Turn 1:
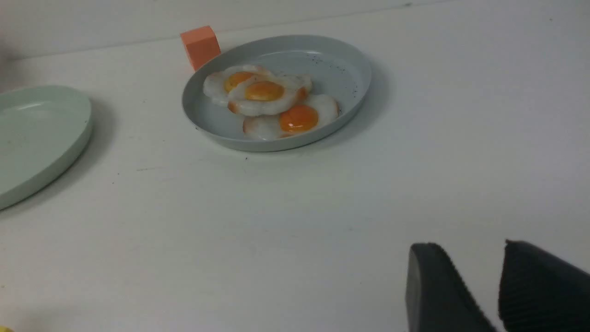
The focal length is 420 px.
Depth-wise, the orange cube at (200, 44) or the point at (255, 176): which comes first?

The point at (255, 176)

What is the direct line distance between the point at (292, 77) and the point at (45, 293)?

About 0.281 m

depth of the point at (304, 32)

About 0.526 m

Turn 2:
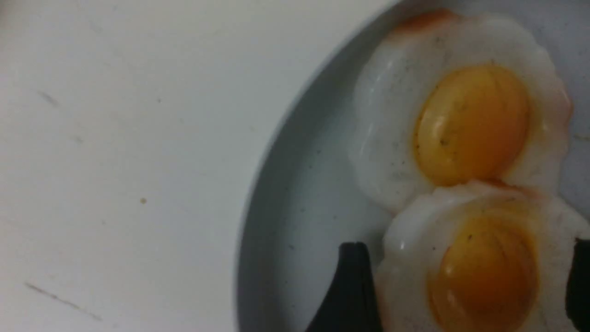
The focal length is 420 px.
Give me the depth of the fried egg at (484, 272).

About 0.124 m

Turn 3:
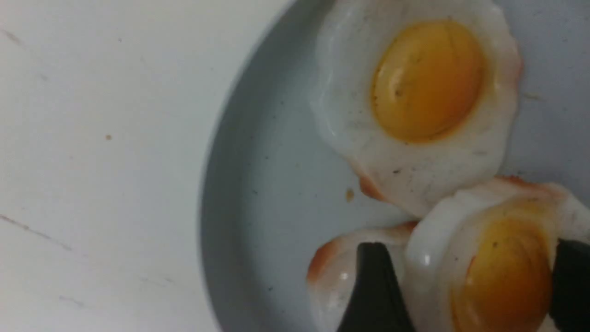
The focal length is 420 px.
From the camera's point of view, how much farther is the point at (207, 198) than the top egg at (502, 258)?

About 0.021 m

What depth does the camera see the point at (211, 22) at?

About 0.127 m

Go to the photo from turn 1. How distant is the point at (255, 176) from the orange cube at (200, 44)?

About 0.202 m

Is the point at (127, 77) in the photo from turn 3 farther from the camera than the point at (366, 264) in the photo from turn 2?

Yes

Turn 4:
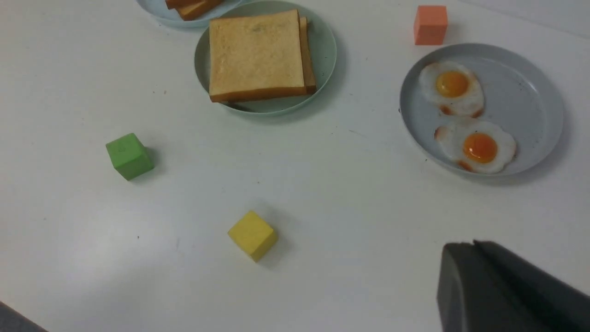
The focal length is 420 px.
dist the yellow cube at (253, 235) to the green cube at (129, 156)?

About 0.175 m

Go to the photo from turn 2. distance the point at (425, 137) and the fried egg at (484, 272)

About 0.043 m

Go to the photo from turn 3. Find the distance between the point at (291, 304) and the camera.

About 0.152 m

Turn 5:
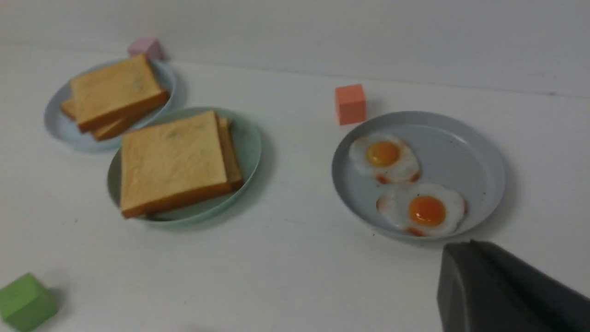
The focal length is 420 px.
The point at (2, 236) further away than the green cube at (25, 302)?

Yes

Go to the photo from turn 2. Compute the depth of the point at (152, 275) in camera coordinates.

About 0.128 m

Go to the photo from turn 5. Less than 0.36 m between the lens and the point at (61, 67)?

No

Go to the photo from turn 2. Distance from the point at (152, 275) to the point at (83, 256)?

About 0.020 m

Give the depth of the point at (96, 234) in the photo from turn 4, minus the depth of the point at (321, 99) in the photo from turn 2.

0.350 m

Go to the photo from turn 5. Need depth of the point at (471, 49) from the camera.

About 0.533 m

